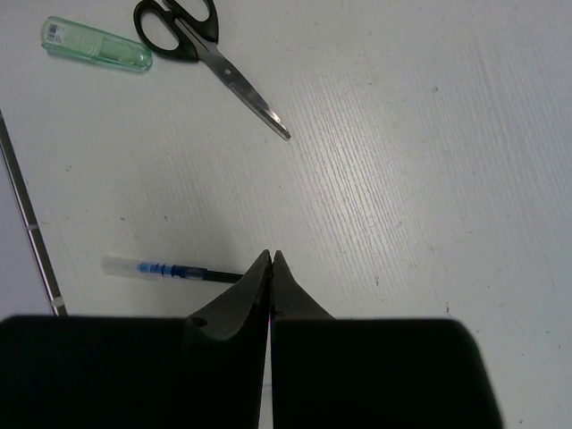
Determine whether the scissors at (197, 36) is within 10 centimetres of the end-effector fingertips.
No.
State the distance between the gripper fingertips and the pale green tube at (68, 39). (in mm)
I estimate 256 millimetres.
